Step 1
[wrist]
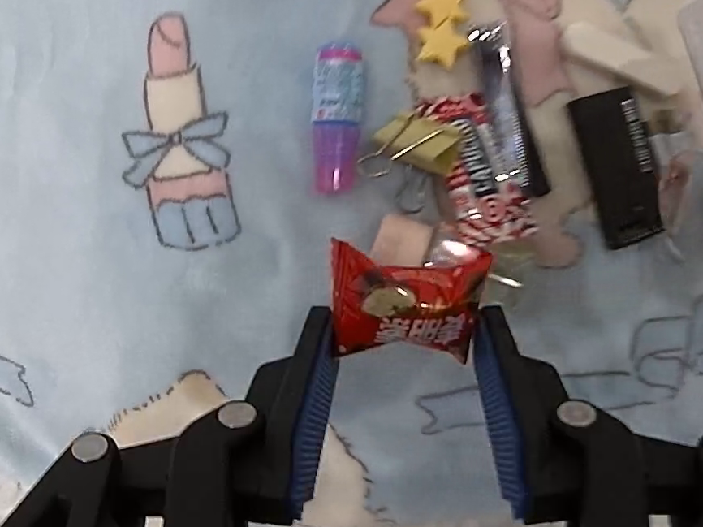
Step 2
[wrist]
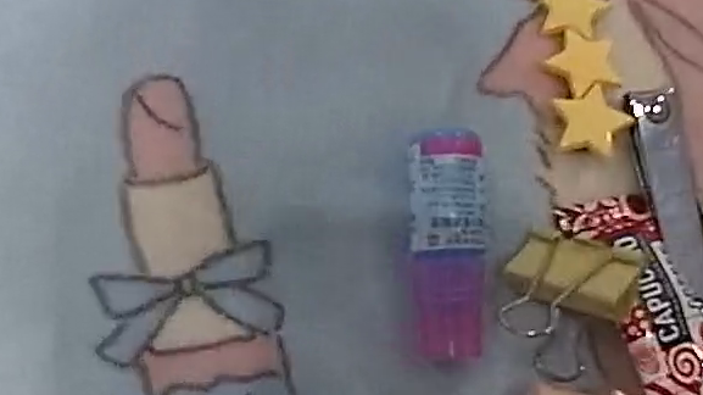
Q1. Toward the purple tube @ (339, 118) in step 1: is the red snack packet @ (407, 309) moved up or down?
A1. up

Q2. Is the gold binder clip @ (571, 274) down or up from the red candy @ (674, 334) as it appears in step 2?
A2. up

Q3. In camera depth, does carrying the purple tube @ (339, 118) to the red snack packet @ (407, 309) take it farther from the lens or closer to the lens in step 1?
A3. closer

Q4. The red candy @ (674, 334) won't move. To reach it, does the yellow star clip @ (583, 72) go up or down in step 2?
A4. down

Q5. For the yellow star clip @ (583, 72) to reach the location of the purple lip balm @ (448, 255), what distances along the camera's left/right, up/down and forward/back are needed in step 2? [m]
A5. left: 0.035 m, down: 0.046 m, back: 0.016 m

